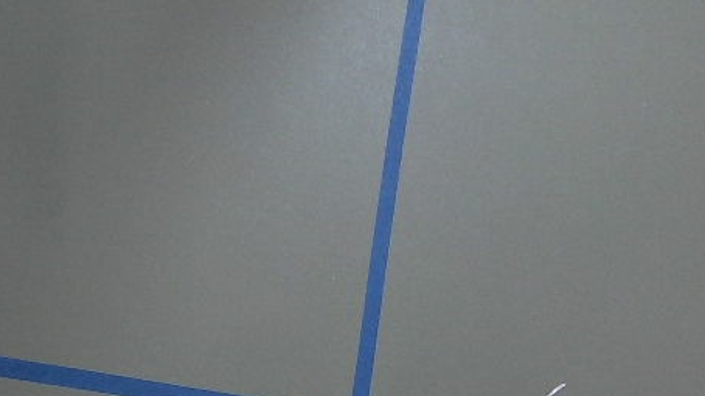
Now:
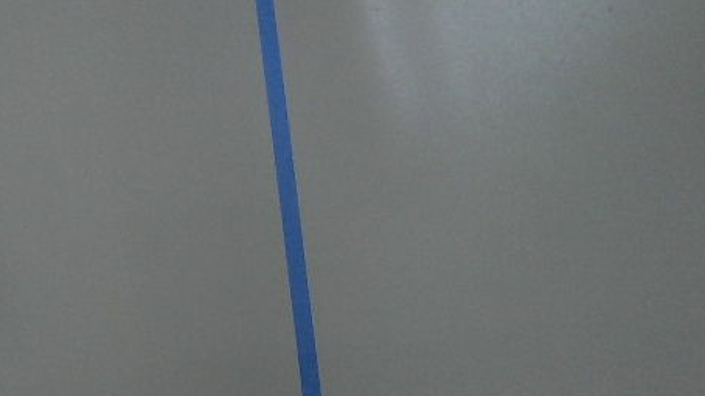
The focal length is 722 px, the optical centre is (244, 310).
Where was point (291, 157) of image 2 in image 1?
out of view
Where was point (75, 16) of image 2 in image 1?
out of view
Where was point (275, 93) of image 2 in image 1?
out of view
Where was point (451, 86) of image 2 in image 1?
out of view
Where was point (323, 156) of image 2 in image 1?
out of view
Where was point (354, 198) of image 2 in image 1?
out of view
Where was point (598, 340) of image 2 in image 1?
out of view
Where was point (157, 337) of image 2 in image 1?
out of view
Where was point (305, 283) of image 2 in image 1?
out of view
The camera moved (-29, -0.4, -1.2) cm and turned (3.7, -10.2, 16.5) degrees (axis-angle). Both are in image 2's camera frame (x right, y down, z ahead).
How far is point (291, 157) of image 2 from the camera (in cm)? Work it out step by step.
In image 1: out of view, so can't triangulate
Estimated depth ≈ 40.0 cm
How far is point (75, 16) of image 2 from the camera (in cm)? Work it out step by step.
In image 1: out of view, so can't triangulate
Estimated depth ≈ 40.9 cm
